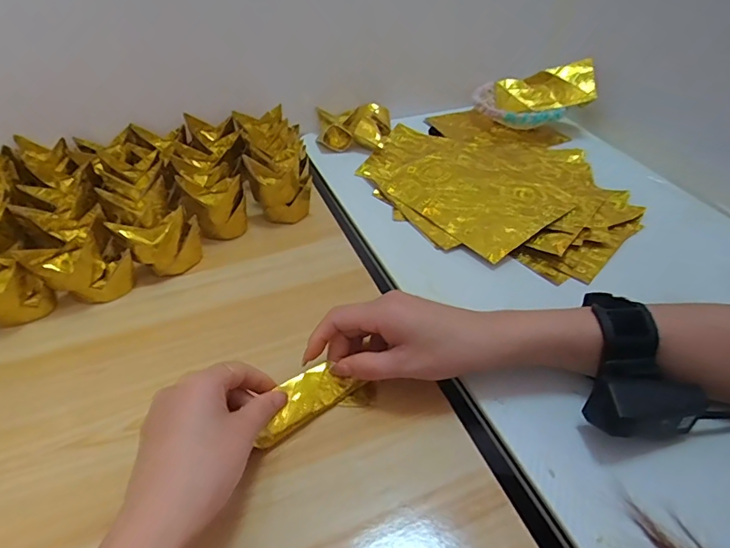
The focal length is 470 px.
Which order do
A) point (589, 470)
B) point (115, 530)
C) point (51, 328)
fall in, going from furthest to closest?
1. point (51, 328)
2. point (589, 470)
3. point (115, 530)

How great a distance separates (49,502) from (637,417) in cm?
36.3

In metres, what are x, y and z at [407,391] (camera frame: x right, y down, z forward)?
(0.032, 0.087, 0.351)

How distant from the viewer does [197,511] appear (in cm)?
23.0

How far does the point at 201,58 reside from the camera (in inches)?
21.00

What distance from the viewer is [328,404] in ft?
1.102

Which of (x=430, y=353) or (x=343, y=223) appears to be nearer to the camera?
(x=430, y=353)

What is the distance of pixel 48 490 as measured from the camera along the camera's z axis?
297 mm

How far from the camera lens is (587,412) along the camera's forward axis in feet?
1.015

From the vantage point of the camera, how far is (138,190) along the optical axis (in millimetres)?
459

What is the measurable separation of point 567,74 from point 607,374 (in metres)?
0.460

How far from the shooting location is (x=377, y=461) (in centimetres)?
31.1

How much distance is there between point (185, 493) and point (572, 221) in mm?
415

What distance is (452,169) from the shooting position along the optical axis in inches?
20.92

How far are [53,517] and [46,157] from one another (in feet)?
1.237

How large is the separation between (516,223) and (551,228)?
0.114ft

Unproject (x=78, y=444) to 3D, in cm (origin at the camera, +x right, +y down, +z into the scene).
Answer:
(-19.4, 11.5, 32.0)

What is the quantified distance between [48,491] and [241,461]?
0.453ft

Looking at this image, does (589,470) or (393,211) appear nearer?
(589,470)

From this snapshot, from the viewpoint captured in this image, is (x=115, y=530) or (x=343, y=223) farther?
(x=343, y=223)

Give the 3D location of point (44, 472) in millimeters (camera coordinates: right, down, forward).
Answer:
(-208, 129, 306)

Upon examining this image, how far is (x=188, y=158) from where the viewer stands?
0.498m

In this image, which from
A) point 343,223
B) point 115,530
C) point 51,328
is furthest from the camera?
point 343,223
